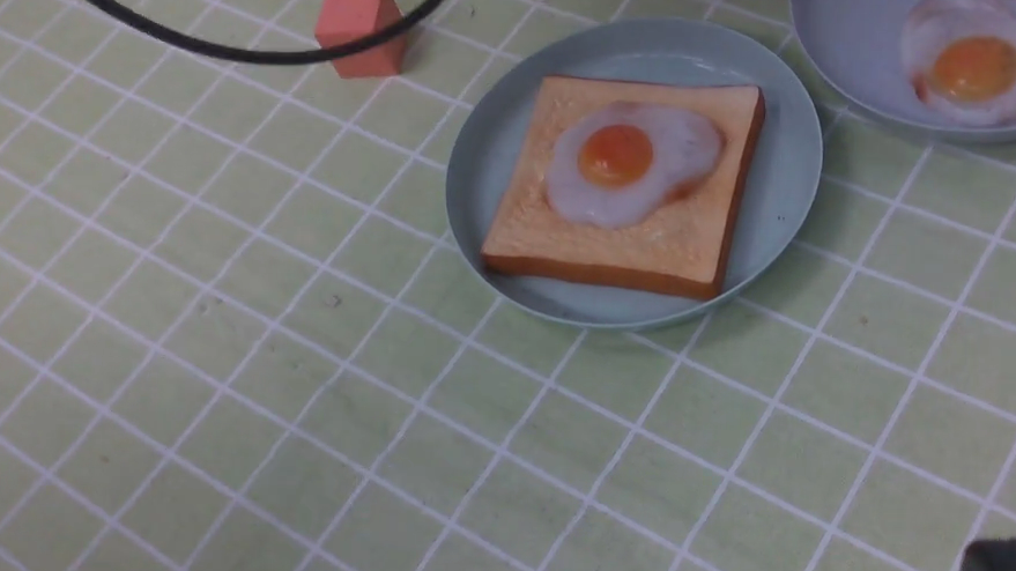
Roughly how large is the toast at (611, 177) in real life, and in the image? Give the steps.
Real span ≈ 11.4 cm
Opposite edges: (517, 165), (741, 194)
Apparent span = √((741 − 517)² + (194 − 165)²) = 226 px
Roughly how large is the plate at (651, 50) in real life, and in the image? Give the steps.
Real span ≈ 18.5 cm
Opposite edges: (446, 173), (820, 173)
Apparent span = 820 − 446 = 374 px
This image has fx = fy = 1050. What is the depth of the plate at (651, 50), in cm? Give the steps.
Depth = focal length × real span ÷ apparent span = 1050 × 18.5 ÷ 374 = 51.9 cm
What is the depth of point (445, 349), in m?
0.501
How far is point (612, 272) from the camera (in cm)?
48.7
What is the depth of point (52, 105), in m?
0.634
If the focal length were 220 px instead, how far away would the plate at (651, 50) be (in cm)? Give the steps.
Depth = focal length × real span ÷ apparent span = 220 × 18.5 ÷ 374 = 10.9 cm
